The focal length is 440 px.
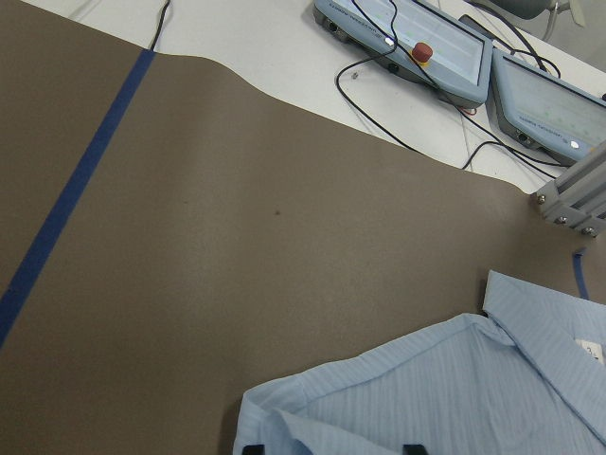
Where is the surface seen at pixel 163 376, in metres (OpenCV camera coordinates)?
(-0.068, 0.072, 0.215)

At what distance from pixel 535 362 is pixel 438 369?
8.2cm

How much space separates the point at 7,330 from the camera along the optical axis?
0.659 feet

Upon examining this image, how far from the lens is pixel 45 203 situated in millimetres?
241

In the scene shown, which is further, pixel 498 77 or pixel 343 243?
pixel 498 77

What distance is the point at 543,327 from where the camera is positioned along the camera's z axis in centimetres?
32.7

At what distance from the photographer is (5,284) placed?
0.21 metres

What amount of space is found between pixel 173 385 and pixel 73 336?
0.174 ft

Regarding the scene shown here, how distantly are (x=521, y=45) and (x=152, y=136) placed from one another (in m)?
0.89

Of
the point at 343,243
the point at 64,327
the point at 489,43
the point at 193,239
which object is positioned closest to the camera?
the point at 64,327

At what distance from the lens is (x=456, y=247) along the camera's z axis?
349 millimetres

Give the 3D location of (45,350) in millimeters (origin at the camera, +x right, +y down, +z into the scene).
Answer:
(-119, 55, 203)

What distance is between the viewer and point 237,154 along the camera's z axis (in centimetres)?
31.5

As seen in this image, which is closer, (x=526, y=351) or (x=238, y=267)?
(x=238, y=267)

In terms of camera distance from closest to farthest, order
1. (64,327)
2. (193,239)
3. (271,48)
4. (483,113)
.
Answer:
(64,327) → (193,239) → (271,48) → (483,113)

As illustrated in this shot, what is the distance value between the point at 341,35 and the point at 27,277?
0.57m

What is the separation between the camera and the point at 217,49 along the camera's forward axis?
0.55m

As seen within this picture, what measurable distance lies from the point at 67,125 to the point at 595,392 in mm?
404

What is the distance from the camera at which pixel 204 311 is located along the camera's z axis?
0.793 ft

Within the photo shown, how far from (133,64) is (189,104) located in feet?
0.17

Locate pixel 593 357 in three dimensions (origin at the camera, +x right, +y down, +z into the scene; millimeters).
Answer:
(222, 98, 335)

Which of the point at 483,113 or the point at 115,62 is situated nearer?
the point at 115,62

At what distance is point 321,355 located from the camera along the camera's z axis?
10.00 inches
